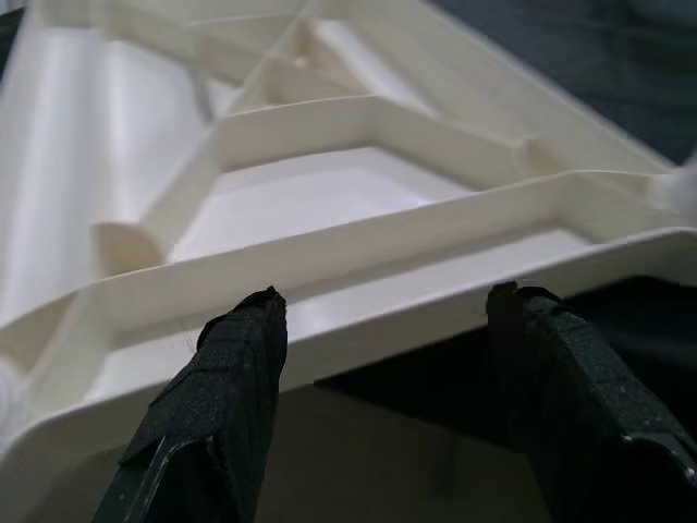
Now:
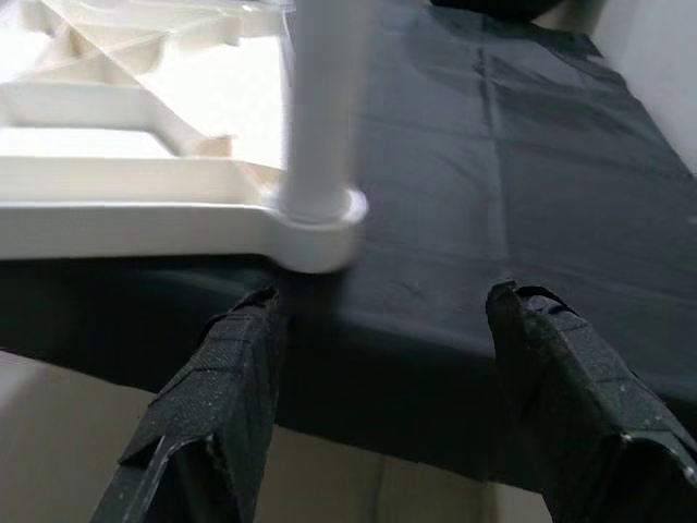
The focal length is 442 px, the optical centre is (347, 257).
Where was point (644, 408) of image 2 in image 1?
on the gripper
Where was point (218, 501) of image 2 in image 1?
on the gripper
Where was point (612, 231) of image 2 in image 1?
out of view
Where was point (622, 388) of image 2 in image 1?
on the gripper
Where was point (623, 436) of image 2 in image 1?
on the gripper
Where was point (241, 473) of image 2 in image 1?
on the gripper
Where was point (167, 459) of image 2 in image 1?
on the gripper
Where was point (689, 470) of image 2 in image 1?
on the gripper
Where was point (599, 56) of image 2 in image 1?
out of view
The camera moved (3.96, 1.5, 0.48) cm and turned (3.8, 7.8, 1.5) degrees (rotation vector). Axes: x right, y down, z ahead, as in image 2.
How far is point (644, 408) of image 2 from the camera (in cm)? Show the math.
Match in image 1: it moves with the camera, so can't triangulate
Depth by eye ≈ 6.2 cm
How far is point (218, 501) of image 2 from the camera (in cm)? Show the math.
Match in image 1: it moves with the camera, so can't triangulate
Depth by eye ≈ 6.4 cm
